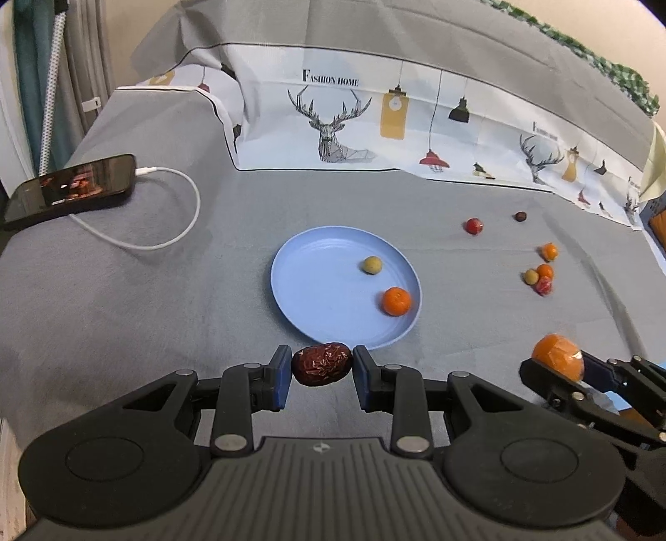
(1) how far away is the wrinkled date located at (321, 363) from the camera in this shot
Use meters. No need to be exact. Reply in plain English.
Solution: The camera is separated from the wrinkled date located at (321, 363) by 0.13 meters.
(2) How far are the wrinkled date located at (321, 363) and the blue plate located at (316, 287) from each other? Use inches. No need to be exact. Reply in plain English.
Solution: The vector from the wrinkled date located at (321, 363) to the blue plate located at (316, 287) has a length of 11 inches.
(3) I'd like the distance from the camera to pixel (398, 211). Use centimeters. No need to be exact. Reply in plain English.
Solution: Pixel (398, 211) lies at roughly 54 centimeters from the camera.
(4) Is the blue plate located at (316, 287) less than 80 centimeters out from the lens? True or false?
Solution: true
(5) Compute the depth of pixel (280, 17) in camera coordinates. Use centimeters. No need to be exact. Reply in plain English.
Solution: Pixel (280, 17) appears at a camera distance of 48 centimeters.
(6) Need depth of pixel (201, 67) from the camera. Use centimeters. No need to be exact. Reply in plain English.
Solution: Measured from the camera, pixel (201, 67) is 49 centimeters away.
